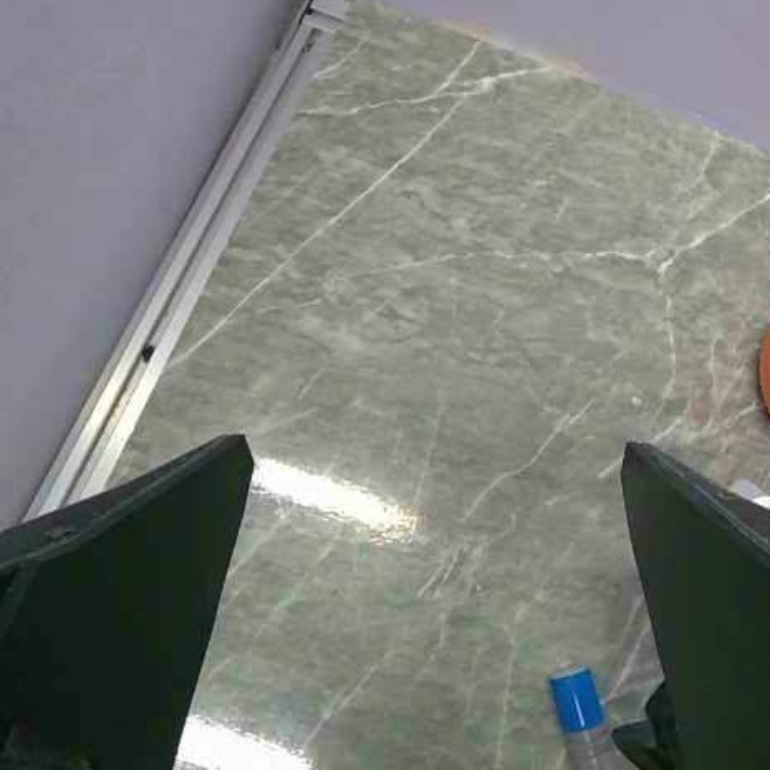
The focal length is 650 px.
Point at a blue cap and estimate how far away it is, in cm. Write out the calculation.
Pixel: (575, 696)
Opposite edges: (554, 706), (596, 694)
Apparent span = sqrt((596 - 554)^2 + (706 - 694)^2) = 44 px
Actual span: about 2.6 cm
Depth = focal length * actual span / apparent span = 650 * 2.6 / 44 = 38.4 cm
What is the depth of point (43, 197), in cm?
34.3
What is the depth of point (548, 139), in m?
0.543
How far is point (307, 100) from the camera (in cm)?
51.7
